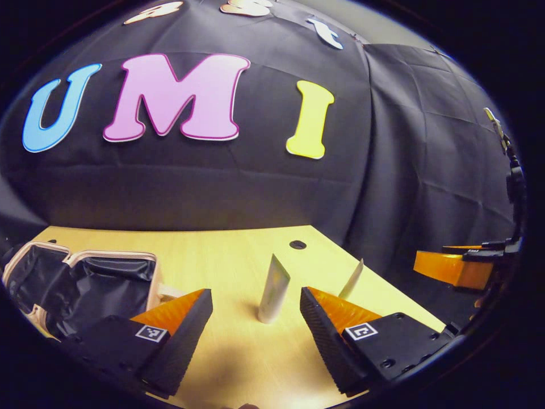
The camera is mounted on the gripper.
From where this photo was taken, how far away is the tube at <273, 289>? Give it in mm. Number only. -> 225
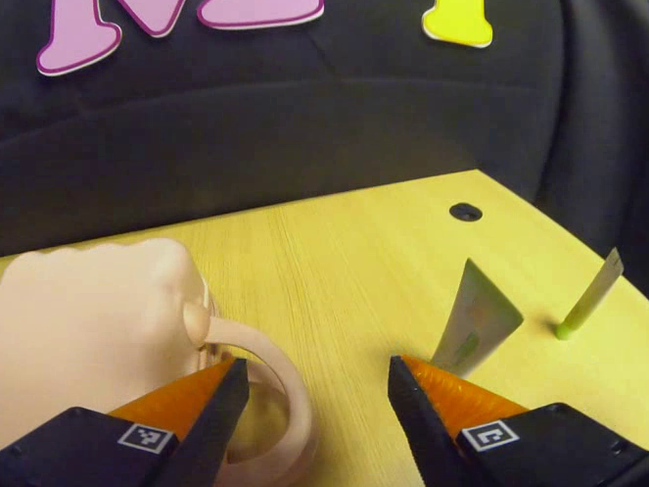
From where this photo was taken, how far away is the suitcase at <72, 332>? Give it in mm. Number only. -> 141
